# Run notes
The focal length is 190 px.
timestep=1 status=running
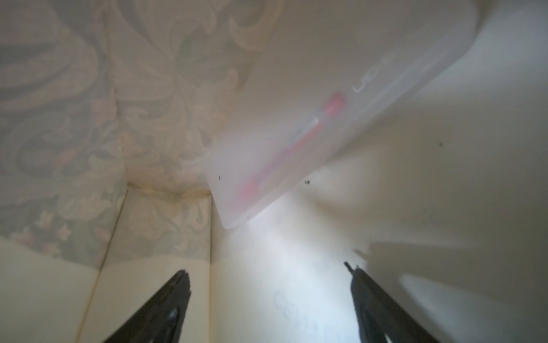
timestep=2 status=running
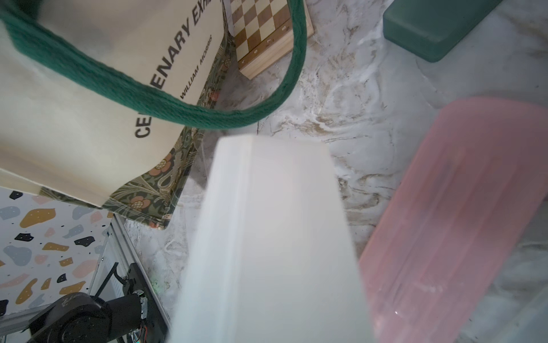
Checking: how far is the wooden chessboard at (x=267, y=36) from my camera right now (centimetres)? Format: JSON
{"value_cm": 28.1}
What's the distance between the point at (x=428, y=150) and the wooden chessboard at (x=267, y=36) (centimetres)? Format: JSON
{"value_cm": 24.6}
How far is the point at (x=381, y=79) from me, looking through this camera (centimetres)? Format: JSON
{"value_cm": 21.1}
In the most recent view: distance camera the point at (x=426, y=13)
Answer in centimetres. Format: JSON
{"value_cm": 17.7}
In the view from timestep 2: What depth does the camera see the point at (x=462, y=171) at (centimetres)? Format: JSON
{"value_cm": 16.3}
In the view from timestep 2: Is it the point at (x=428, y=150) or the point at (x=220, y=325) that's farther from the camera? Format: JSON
{"value": "point at (x=428, y=150)"}
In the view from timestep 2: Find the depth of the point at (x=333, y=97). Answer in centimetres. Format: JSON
{"value_cm": 24.1}
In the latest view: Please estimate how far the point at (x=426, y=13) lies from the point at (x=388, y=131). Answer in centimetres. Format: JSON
{"value_cm": 10.2}
